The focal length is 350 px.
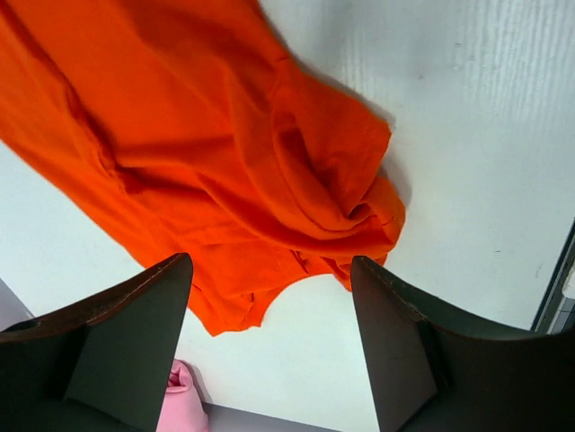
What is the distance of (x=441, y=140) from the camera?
23.3 cm

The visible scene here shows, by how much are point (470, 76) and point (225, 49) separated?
152 mm

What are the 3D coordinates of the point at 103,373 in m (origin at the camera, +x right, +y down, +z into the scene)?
(-0.041, 0.034, 0.078)

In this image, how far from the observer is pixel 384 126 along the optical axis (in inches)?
9.11

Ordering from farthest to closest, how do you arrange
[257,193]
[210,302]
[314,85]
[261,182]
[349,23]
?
1. [210,302]
2. [257,193]
3. [261,182]
4. [314,85]
5. [349,23]

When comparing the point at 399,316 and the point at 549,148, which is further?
the point at 549,148

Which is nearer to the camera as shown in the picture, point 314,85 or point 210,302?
point 314,85

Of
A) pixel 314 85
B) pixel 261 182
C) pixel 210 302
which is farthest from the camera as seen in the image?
pixel 210 302

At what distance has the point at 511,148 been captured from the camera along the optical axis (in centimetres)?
22.5

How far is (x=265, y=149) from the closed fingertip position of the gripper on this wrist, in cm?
11.7

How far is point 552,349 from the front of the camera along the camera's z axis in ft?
0.144

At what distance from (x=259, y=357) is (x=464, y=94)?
0.397 meters

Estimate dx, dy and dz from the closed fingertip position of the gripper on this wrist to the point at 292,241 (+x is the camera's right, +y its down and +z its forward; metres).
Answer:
(0.012, -0.001, 0.126)

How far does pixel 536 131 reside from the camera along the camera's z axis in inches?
8.45

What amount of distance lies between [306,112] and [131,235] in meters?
0.228

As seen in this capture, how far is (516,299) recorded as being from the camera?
0.979 feet

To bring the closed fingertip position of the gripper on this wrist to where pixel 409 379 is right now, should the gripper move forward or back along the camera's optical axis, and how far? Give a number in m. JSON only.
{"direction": "back", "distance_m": 0.065}

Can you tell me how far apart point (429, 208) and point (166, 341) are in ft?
0.710

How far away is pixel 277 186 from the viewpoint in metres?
0.250

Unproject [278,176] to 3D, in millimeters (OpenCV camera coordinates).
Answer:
(-4, -32, 249)

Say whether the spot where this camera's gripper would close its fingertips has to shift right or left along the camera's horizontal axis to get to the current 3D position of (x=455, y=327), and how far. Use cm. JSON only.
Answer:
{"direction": "right", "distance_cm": 4.2}

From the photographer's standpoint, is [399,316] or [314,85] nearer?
[399,316]

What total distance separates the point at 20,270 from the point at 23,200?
16.3 centimetres

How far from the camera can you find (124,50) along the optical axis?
9.83 inches

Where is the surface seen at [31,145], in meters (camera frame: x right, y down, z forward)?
(-0.240, -0.072, 0.330)

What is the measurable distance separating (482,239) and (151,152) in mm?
276

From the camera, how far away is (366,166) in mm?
241
